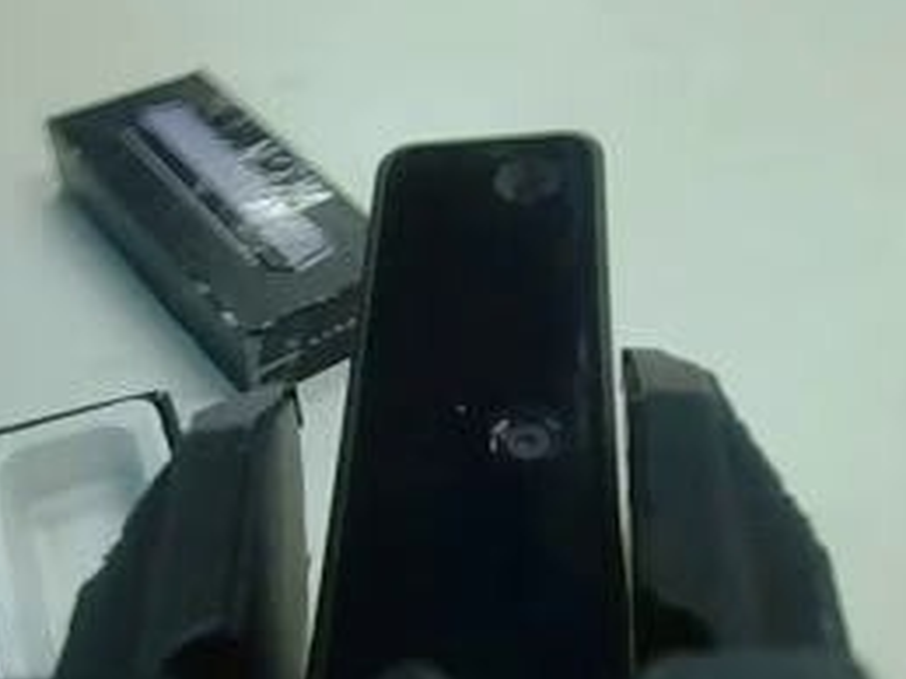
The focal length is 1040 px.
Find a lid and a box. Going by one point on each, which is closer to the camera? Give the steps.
Lid: at (211, 211), depth ≈ 28.9 cm
Box: at (57, 530), depth ≈ 24.1 cm
Depths: 24.1 < 28.9
Answer: box
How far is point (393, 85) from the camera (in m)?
0.381
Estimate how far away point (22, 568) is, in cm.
22.2
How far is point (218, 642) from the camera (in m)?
0.078
